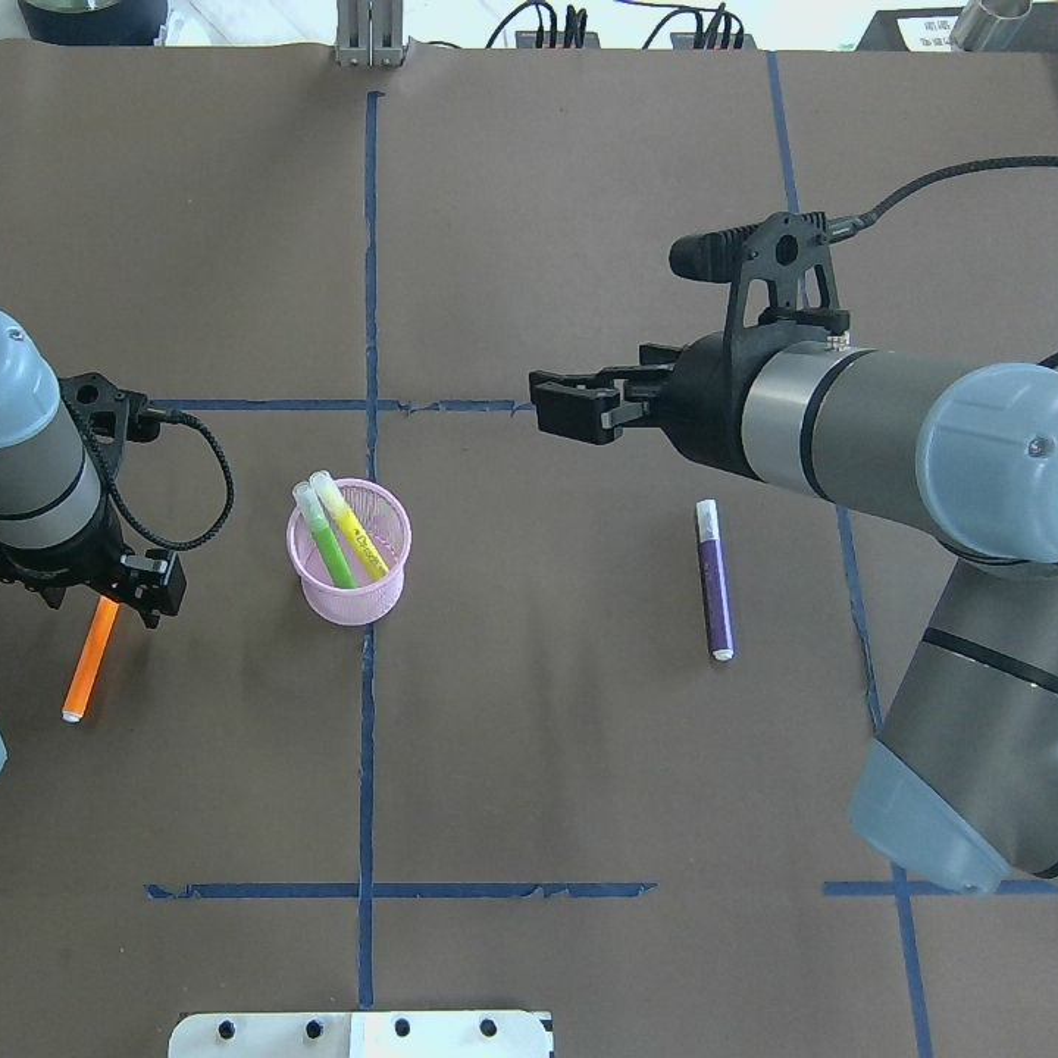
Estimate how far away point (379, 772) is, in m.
0.788
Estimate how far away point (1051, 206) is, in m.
0.981
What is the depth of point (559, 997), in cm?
73.2
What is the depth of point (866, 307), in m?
0.939
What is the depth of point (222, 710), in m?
0.803
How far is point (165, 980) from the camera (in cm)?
73.6
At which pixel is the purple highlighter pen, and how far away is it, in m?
(716, 588), 0.833 m
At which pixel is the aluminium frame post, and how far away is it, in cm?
(371, 34), 99.2 cm
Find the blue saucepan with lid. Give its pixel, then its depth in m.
(55, 22), 1.103 m
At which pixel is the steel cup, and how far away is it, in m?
(983, 25), 1.075 m
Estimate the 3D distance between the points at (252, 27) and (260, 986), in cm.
101.4
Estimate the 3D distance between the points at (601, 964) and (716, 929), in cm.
8.9
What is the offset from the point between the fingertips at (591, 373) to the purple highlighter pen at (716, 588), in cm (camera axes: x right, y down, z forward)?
13.0, 15.1, 15.2
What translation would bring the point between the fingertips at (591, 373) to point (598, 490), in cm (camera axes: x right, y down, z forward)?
4.3, 7.0, 19.0
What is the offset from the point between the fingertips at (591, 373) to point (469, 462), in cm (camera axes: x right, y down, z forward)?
-6.6, 4.5, 20.6
